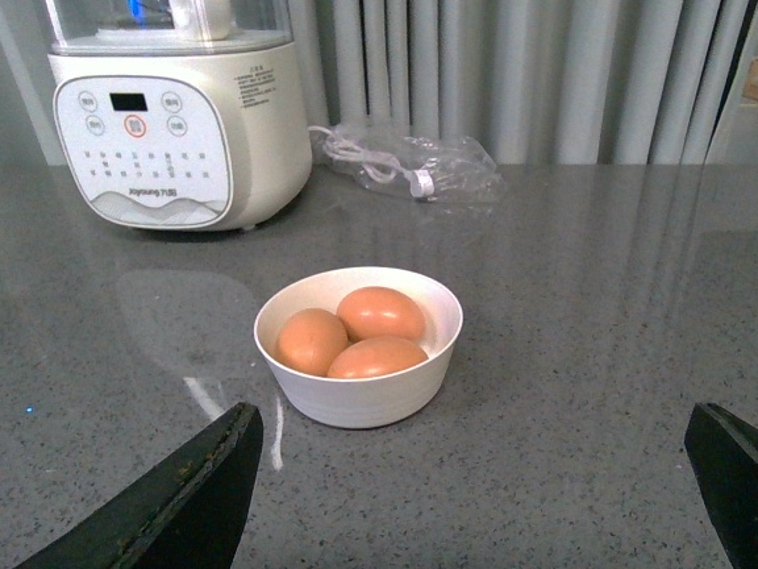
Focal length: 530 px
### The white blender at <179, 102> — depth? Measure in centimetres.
~42.2 cm

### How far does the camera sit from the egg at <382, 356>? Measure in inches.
~10.8 in

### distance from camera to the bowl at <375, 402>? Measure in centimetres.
~26.6 cm

